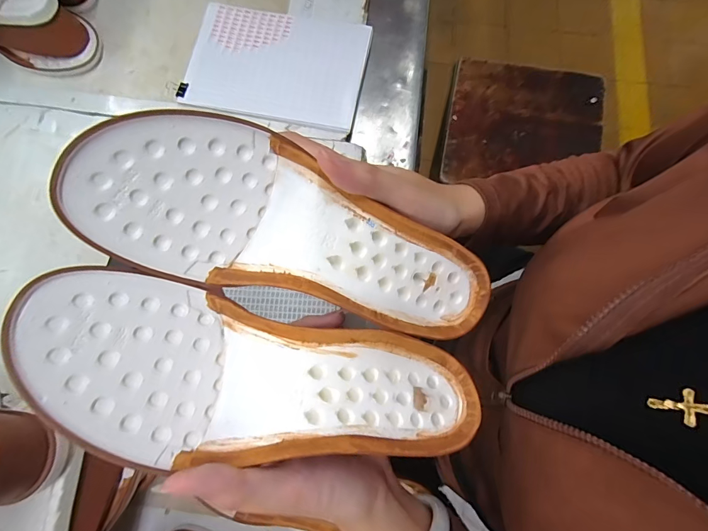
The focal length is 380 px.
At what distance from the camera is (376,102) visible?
0.49 metres

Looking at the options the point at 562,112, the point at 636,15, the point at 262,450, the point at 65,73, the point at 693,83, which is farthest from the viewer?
the point at 636,15

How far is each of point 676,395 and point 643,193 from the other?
0.391 ft

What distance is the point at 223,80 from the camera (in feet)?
1.53

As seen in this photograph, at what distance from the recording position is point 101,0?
495mm

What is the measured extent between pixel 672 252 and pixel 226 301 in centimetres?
23.9

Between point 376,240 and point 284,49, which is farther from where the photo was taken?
point 284,49

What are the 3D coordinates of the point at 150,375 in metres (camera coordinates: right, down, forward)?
(-0.101, 0.055, 0.189)

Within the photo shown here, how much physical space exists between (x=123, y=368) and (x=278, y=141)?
0.457 ft

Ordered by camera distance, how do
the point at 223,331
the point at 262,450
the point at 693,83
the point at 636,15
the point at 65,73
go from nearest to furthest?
1. the point at 262,450
2. the point at 223,331
3. the point at 65,73
4. the point at 693,83
5. the point at 636,15

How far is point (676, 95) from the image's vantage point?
1312mm

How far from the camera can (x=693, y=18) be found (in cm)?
137.8

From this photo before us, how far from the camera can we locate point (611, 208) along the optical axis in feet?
0.80

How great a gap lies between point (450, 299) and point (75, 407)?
0.21 m

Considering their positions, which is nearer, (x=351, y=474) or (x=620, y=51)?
(x=351, y=474)

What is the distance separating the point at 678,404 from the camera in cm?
17.1

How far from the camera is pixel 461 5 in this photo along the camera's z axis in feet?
4.74

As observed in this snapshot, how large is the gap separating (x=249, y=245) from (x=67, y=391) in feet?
0.35

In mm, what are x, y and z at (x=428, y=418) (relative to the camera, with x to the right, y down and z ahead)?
(45, 91, 229)

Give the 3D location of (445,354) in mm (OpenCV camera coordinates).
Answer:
(58, 57, 243)

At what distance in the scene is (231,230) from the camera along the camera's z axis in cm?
21.8

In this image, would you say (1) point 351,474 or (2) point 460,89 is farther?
(2) point 460,89

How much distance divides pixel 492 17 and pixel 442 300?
5.323 feet
